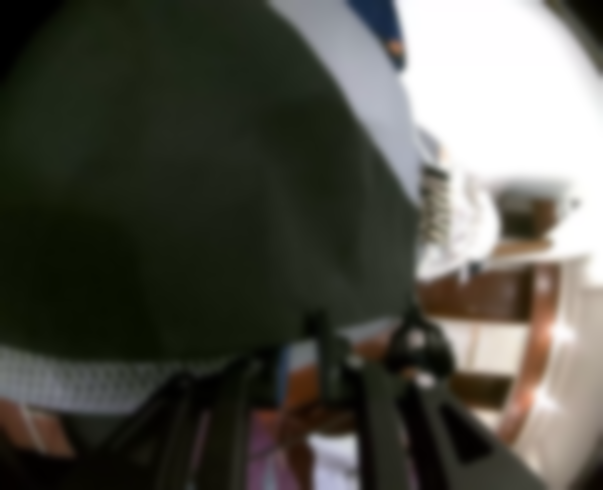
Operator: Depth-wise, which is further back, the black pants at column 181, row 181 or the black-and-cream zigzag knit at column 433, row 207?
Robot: The black-and-cream zigzag knit
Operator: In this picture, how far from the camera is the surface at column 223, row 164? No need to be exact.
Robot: 11 cm
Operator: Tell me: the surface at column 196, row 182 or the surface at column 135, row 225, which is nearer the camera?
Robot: The surface at column 135, row 225
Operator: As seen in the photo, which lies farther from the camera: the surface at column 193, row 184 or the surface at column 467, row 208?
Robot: The surface at column 467, row 208
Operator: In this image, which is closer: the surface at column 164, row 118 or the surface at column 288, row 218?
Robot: The surface at column 164, row 118
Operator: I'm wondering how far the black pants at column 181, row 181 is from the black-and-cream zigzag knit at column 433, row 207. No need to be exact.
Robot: 72 cm
